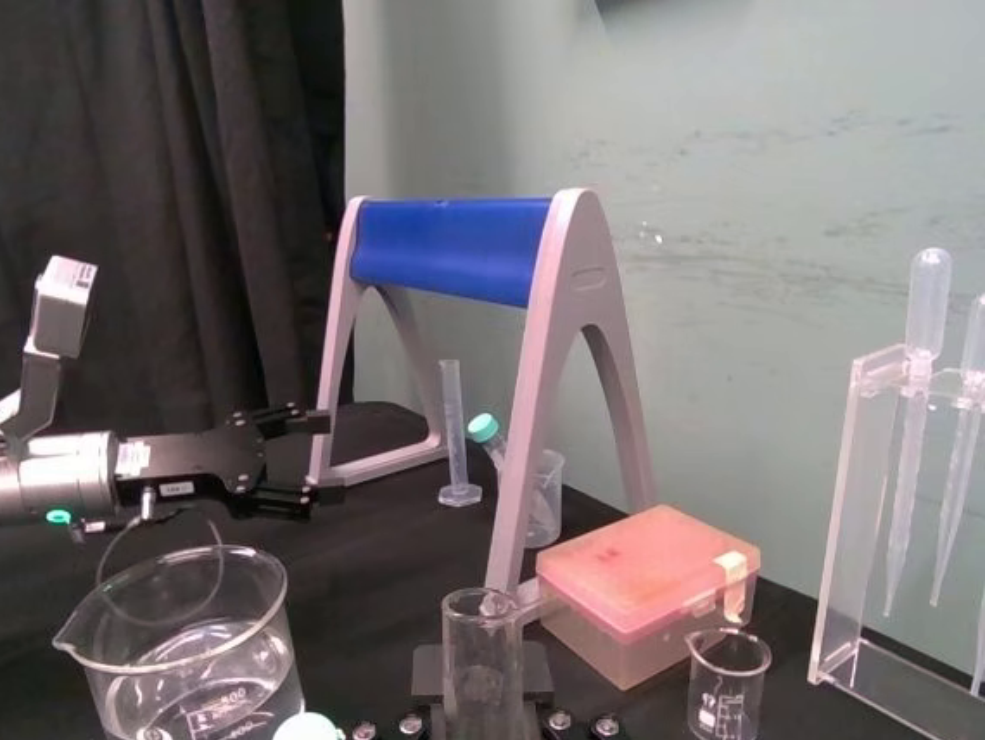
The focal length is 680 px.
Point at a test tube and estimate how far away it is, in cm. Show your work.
Pixel: (482, 645)
Edges: (442, 697), (522, 694)
Apparent span = √((522 − 442)² + (697 − 694)²) = 80 px
True span ≈ 1.7 cm
Distance = focal length × true span / apparent span = 680 × 1.7 / 80 = 14.4 cm
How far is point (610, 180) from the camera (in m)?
0.859
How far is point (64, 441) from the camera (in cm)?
44.0
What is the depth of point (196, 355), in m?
1.161
